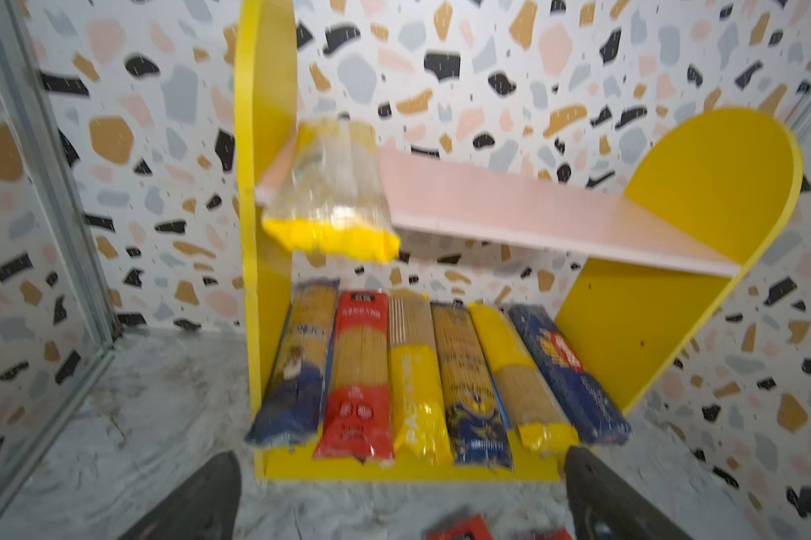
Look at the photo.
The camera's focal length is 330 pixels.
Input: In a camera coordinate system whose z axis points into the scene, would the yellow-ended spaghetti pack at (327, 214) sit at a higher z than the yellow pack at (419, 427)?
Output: No.
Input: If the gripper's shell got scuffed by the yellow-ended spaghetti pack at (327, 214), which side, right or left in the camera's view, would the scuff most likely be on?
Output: Left.
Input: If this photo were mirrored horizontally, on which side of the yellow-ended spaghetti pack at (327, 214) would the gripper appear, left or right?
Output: Left.
